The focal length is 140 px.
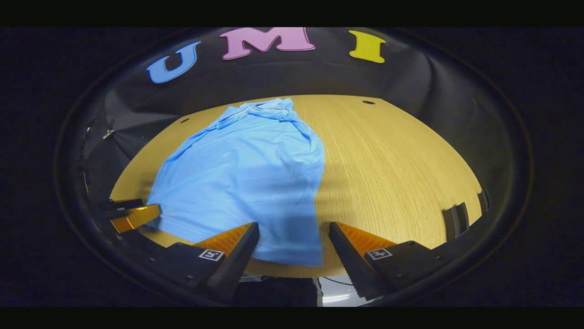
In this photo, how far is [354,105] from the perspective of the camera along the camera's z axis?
430 millimetres

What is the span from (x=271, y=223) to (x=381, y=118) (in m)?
0.48

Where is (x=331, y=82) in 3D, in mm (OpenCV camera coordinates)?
(195, -516, 498)

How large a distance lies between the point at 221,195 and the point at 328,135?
0.813 feet

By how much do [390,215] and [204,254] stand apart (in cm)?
21.5

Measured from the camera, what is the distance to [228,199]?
0.19 metres

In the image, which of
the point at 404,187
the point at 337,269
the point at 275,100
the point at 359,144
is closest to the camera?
the point at 337,269

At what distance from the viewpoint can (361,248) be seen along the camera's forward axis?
0.08 m

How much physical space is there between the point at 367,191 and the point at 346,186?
33 mm

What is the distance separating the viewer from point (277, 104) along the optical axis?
42.8 centimetres

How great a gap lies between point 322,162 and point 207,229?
0.21 metres

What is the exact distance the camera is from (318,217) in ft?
0.53

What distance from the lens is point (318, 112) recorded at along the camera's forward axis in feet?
1.24

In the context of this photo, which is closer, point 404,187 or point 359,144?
point 404,187

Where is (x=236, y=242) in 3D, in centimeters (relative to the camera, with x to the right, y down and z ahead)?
(-4.8, 6.6, 9.8)

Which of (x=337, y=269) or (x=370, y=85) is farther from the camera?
(x=370, y=85)

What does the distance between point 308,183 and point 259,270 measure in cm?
15.0

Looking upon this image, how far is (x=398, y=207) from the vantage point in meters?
0.15

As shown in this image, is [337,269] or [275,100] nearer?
[337,269]

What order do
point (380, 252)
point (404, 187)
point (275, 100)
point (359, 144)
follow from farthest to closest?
point (275, 100)
point (359, 144)
point (404, 187)
point (380, 252)

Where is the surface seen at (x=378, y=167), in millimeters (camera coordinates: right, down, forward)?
(152, -15, 206)

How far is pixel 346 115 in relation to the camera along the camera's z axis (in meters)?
0.36

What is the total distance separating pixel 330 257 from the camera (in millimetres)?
125
